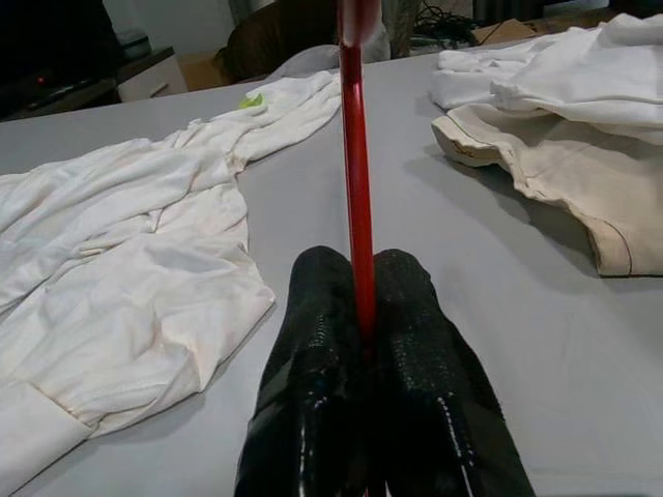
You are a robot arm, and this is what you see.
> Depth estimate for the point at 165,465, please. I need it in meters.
It's 0.177 m away.
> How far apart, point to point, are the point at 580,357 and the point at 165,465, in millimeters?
Just about 190 mm.
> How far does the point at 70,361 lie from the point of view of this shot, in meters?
I'd say 0.208 m.
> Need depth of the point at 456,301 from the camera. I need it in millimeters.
Maybe 229 mm.
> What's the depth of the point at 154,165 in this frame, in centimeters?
Approximately 35.7 cm.
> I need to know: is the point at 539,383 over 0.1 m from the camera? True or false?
True.
